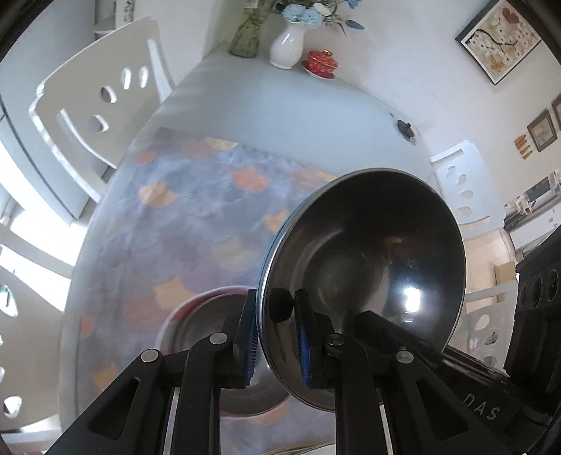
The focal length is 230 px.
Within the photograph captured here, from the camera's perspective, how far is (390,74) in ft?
1.898

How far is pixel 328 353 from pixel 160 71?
23.36 inches

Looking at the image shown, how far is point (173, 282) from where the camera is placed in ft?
0.778

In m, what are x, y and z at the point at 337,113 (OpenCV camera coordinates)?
(0.143, -0.288, 0.512)

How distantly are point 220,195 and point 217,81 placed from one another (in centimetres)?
31.7

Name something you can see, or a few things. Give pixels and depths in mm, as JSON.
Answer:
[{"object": "patterned cloth", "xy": [191, 220], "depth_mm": 277}, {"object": "white table", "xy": [280, 113], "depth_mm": 432}, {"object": "blue steel-lined bowl", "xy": [361, 286], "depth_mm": 146}, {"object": "red-rimmed steel bowl", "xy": [202, 323], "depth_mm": 180}, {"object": "red lidded cup", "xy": [320, 61], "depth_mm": 514}, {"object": "white vase", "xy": [287, 47], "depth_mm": 471}]

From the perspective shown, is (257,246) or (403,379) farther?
(257,246)

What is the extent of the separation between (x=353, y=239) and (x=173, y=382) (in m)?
0.129

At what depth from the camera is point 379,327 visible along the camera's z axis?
112mm

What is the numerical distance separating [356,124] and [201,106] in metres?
0.378

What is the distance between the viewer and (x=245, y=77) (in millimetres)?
464

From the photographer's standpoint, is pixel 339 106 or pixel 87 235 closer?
pixel 87 235

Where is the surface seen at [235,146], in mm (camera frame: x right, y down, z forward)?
(-73, -135, 354)

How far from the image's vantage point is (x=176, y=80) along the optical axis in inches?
17.38

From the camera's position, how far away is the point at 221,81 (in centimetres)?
42.8

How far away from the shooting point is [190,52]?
1.403 ft

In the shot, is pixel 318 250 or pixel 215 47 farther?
pixel 215 47

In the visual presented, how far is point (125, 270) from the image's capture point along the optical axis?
221mm
